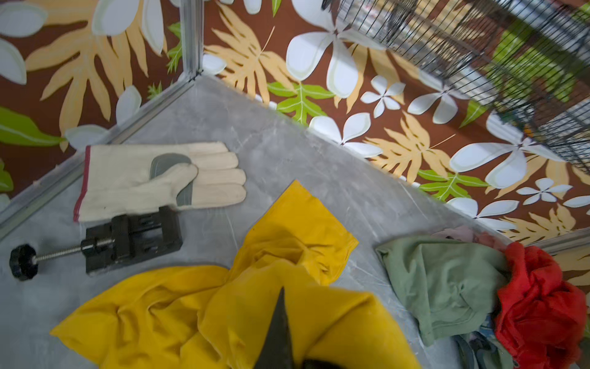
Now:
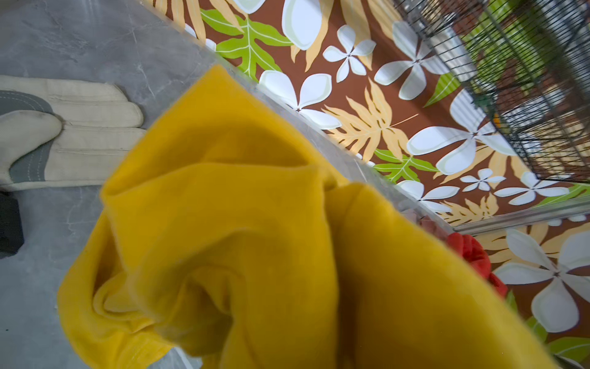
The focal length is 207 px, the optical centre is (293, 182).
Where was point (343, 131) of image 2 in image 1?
[385, 157]
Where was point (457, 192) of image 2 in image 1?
[517, 206]
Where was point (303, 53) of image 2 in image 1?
[344, 100]
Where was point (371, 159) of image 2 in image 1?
[416, 179]
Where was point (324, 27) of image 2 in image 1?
[360, 79]
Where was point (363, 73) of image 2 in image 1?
[397, 107]
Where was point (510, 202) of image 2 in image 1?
[587, 213]
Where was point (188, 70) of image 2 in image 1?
[261, 126]
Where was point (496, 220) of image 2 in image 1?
[577, 235]
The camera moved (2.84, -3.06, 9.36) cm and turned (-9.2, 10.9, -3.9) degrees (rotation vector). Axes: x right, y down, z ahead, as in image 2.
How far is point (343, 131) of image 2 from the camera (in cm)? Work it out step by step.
Same point in image 1: (385, 157)
Lens distortion: small
Without the rotation = (385, 157) rotated by (9.2, -10.9, 3.9) degrees = (345, 130)
Disparity in x = 345 - 343 = 2 px, too small to triangulate
Depth: about 55.7 cm
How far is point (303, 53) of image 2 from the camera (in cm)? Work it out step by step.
Same point in image 1: (344, 100)
Lens distortion: small, but non-square pixels can throw off triangulation
Depth: about 42.9 cm
